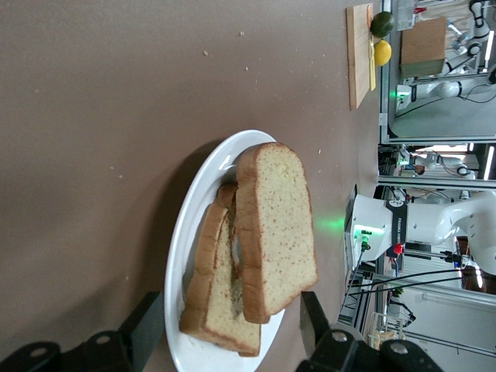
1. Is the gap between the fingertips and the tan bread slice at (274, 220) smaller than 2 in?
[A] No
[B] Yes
A
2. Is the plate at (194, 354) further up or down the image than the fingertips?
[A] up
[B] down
B
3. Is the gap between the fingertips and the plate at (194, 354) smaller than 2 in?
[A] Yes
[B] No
B
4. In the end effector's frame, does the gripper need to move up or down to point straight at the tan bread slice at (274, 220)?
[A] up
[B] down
A
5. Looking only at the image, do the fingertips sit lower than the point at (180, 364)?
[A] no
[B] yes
A
